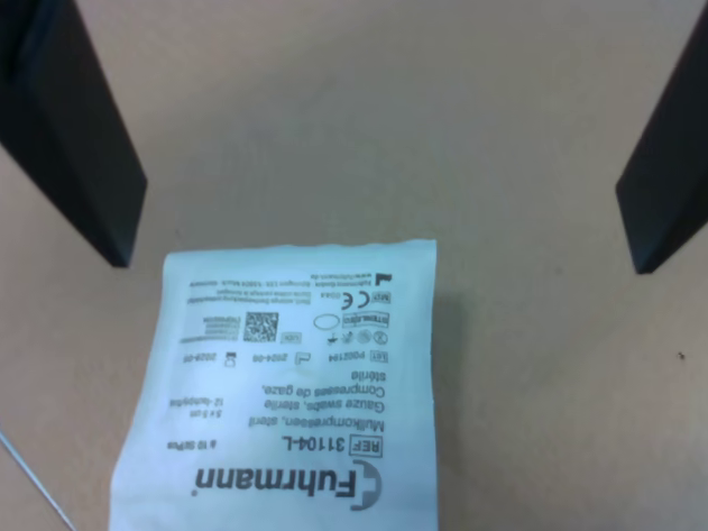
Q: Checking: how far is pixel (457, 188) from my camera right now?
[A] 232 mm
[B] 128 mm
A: [A] 232 mm
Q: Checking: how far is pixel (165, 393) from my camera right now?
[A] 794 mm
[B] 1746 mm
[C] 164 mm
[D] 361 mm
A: [C] 164 mm
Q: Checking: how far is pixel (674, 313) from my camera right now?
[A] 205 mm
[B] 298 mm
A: [A] 205 mm
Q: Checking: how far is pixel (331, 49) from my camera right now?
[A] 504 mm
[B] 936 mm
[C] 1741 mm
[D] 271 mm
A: [D] 271 mm
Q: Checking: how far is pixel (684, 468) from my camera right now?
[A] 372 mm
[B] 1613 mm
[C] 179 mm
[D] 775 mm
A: [C] 179 mm
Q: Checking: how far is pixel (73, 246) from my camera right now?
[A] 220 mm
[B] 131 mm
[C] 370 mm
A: [A] 220 mm
